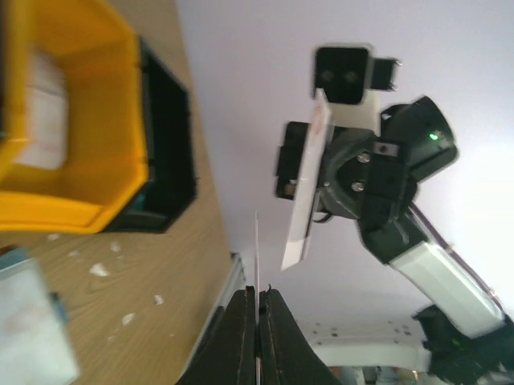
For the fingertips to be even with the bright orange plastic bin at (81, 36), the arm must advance 8.9 in.
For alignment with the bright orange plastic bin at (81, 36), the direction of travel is left.
